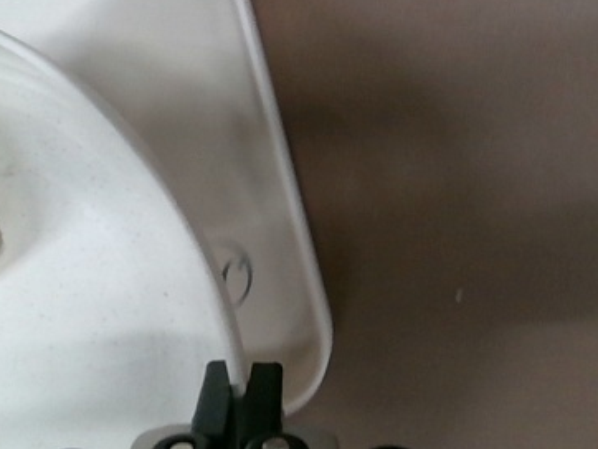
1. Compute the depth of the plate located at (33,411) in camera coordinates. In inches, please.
8.0 inches
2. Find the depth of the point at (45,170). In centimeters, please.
17.2 centimeters
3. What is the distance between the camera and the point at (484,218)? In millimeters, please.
197 millimeters
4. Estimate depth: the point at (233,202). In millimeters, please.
226 millimeters
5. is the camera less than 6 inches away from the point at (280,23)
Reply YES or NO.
NO
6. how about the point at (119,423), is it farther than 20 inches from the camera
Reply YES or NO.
NO
